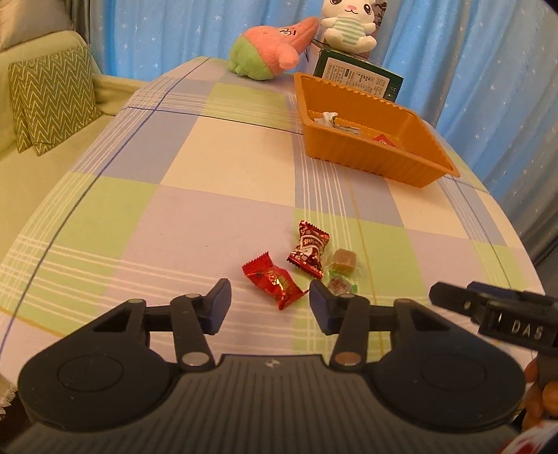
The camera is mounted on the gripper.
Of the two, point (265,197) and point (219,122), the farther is point (219,122).
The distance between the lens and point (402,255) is 26.9 centimeters.
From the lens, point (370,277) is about 23.8 centimeters away.
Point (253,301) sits 19.5 centimeters from the camera.
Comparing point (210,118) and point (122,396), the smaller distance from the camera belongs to point (122,396).
